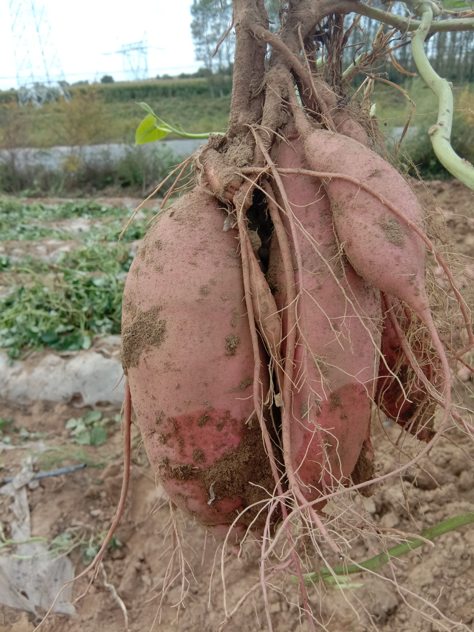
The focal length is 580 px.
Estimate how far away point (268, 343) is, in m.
0.34
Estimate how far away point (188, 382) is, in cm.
33.0
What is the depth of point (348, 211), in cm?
32.4
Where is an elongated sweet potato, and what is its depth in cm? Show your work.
Position in the image: (325, 337)
Edge pixels: (294, 135), (337, 484)
Size in the image = sqrt((337 - 294)**2 + (484 - 135)**2) = 352 px
True size ~ 20.0 cm
Depth = focal length * true size / size in the image = 580 * 20.0 / 352 = 33.0 cm
